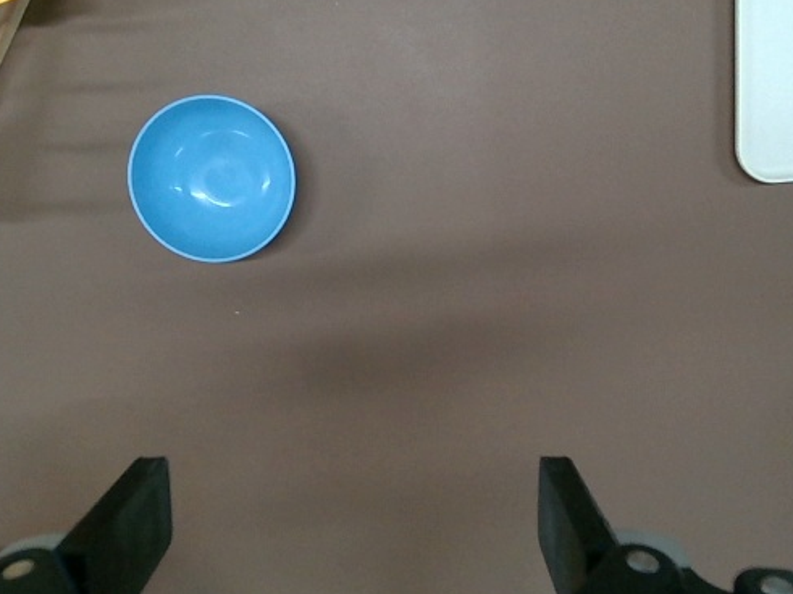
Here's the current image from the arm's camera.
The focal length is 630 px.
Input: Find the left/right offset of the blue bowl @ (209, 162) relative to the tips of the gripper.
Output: left: 0.151 metres
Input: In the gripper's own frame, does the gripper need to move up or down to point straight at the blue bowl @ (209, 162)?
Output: up
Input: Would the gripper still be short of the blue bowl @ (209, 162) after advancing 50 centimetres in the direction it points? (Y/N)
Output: N
